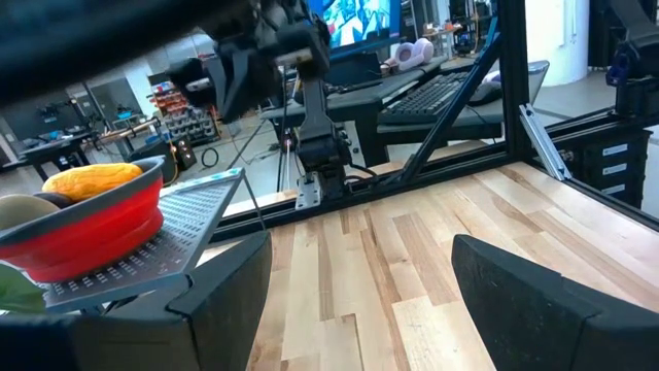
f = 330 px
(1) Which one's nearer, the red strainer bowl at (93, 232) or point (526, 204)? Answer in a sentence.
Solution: The closer one is the red strainer bowl at (93, 232).
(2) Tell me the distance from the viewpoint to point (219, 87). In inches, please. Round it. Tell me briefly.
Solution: Somewhere near 14 inches.
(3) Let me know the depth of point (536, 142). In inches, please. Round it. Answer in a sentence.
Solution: Its depth is about 23 inches.
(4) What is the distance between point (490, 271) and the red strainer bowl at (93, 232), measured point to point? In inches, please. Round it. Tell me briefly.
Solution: Roughly 14 inches.
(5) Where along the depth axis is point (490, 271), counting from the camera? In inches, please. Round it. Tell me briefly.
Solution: Around 3 inches.
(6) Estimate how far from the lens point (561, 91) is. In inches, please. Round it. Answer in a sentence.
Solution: The depth is 134 inches.
